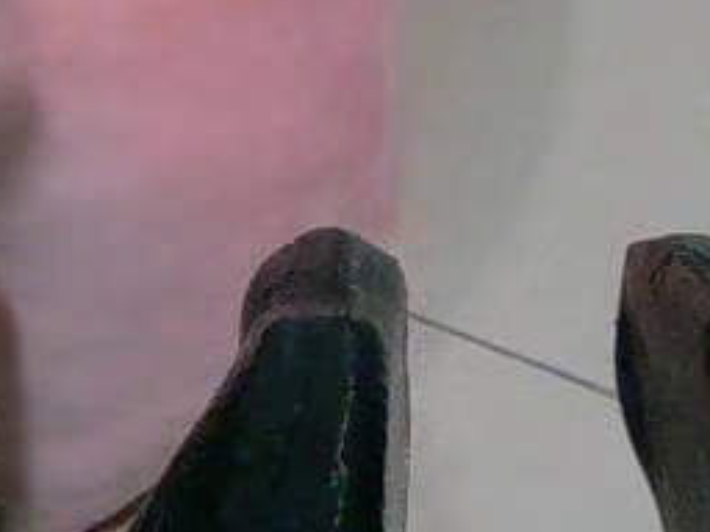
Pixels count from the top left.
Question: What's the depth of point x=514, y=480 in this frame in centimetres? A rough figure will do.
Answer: 63 centimetres

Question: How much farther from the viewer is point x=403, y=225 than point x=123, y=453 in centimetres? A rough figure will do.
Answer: 14 centimetres

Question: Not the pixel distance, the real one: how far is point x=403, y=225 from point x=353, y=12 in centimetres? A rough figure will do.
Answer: 23 centimetres

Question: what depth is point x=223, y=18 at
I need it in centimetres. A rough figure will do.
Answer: 44 centimetres

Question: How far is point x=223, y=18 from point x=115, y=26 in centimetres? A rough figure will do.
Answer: 5 centimetres

